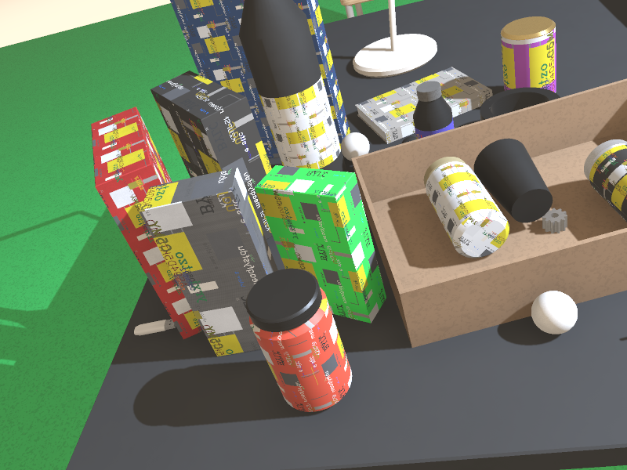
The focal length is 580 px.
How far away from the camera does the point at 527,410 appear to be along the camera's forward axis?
1.614ft

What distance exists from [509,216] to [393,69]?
483mm

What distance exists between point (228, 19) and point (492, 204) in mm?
452

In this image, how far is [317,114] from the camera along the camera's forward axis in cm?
76.8

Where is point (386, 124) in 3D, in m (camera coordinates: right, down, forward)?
(0.113, -0.172, 0.902)

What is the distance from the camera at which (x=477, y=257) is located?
0.638 metres

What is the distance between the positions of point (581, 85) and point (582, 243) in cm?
45.9

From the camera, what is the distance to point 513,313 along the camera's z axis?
56.3 centimetres

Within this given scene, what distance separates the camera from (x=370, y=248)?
1.927ft

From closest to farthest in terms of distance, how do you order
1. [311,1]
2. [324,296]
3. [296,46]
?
[324,296] → [296,46] → [311,1]

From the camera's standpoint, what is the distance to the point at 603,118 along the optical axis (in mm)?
743

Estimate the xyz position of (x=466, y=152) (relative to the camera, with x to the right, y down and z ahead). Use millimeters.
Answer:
(197, -106, 749)

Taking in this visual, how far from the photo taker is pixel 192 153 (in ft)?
2.548

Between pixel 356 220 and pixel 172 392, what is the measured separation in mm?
265

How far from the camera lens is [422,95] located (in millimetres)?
730

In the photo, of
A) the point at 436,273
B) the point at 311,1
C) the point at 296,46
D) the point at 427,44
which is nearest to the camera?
the point at 436,273

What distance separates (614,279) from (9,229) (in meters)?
2.488

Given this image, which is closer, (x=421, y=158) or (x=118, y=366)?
(x=118, y=366)

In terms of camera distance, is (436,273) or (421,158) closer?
(436,273)

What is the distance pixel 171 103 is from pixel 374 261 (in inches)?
13.15

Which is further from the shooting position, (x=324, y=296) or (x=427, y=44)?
(x=427, y=44)

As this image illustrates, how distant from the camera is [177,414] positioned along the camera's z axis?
0.585 m

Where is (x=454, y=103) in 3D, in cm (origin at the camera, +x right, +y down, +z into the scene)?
(21.7, -20.2, 89.8)
